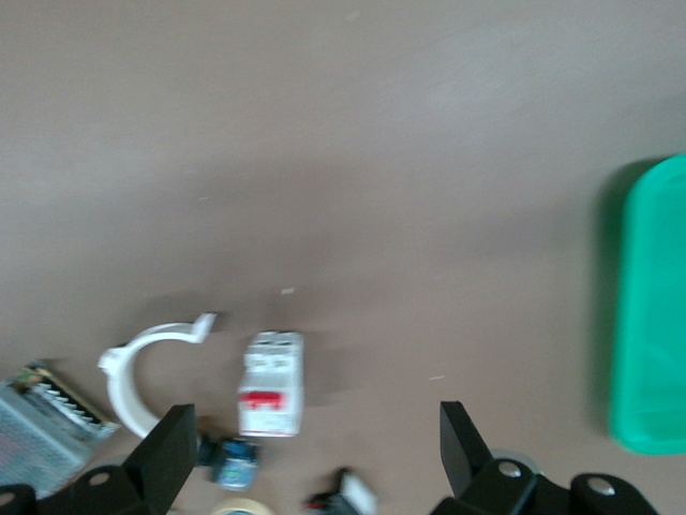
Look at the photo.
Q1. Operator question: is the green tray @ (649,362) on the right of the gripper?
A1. yes

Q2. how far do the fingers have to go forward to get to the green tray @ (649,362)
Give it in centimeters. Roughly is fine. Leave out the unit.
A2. 20

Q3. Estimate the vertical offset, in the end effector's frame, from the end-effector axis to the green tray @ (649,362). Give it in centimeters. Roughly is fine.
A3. down: 6

